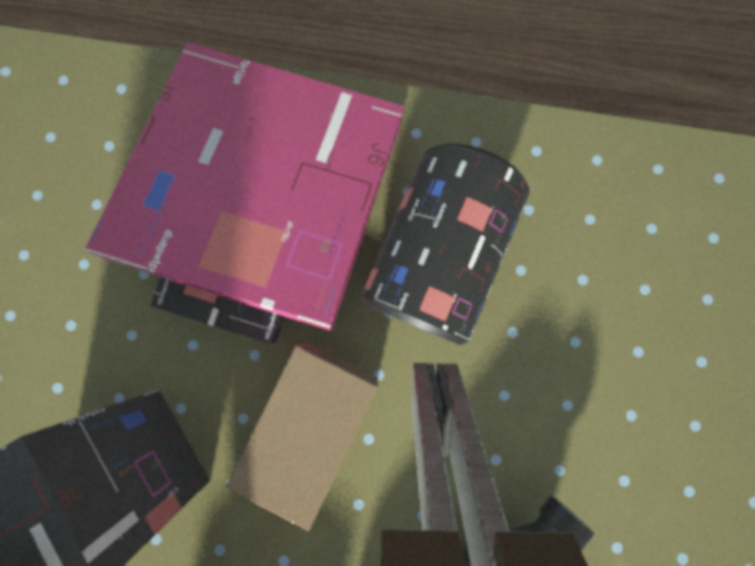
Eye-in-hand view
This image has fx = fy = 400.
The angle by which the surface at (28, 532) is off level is 0 deg.
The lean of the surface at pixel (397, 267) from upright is 51 deg.
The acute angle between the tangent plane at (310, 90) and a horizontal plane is 9 deg.
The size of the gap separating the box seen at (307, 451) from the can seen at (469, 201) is 0.043 m.
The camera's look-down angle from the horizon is 86 deg.
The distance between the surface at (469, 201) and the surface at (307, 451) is 0.181 m.
